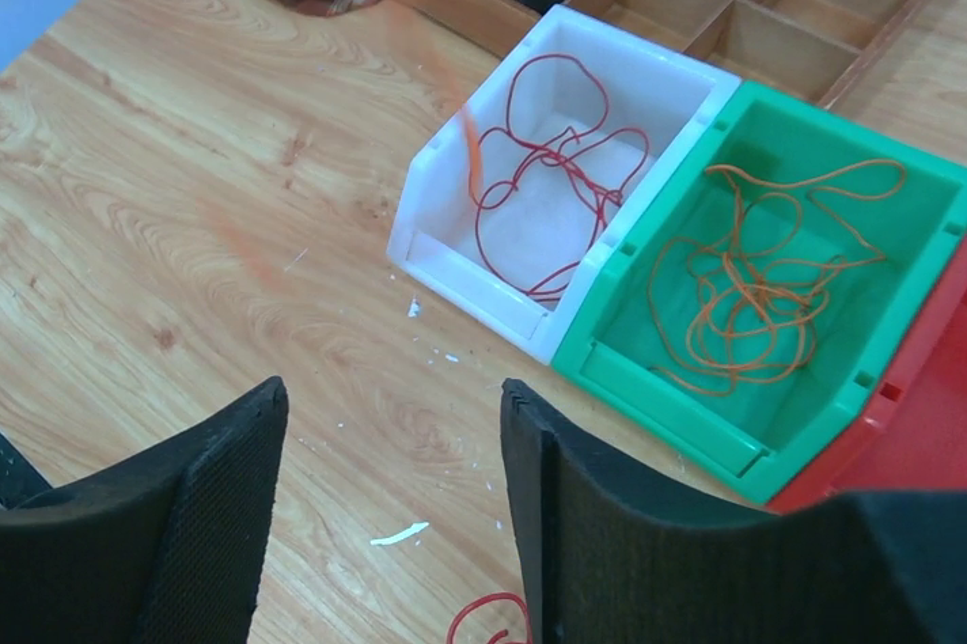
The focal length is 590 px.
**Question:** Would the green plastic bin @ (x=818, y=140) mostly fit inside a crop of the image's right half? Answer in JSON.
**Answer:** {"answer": "yes"}

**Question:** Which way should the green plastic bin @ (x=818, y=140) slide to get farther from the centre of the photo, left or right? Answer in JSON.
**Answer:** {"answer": "right"}

